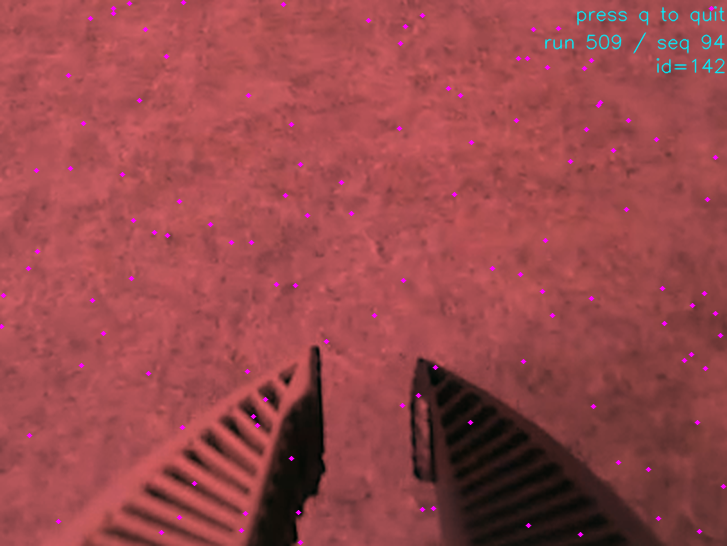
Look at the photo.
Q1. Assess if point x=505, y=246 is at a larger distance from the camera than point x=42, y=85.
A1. no

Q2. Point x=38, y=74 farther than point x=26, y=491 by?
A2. How much farther point x=38, y=74 is than point x=26, y=491 from the camera: 2.0 inches.

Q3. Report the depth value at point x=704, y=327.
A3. The depth of point x=704, y=327 is 7.6 inches.

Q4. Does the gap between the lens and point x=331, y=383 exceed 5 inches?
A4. yes

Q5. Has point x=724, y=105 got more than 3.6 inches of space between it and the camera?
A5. yes

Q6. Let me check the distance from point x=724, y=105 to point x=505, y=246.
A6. Going straight from point x=724, y=105 to point x=505, y=246 covers 3.0 inches.

